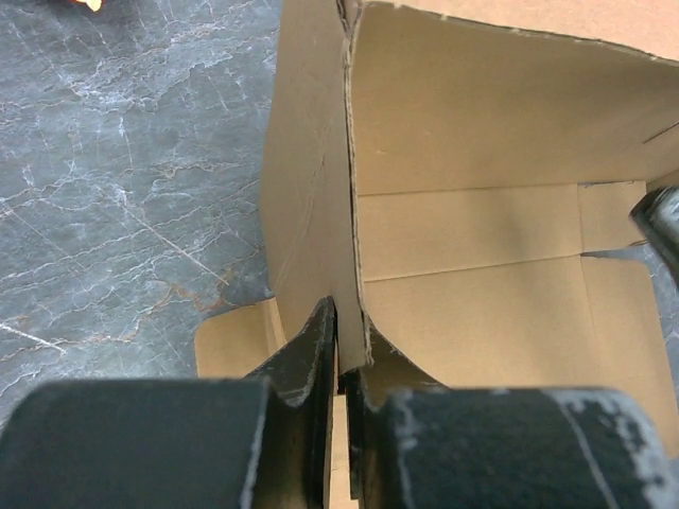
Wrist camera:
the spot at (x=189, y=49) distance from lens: 26.6 cm
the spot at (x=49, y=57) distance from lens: 23.7 cm
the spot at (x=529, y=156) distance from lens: 25.0 cm
